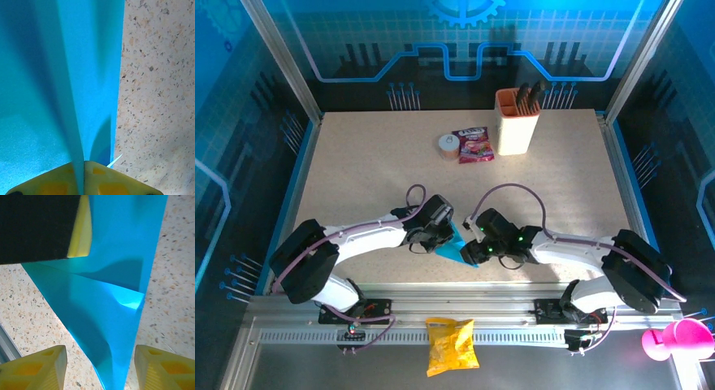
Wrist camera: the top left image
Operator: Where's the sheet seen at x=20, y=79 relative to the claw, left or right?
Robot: Left!
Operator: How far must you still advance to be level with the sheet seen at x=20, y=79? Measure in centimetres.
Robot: 2.1 cm or so.
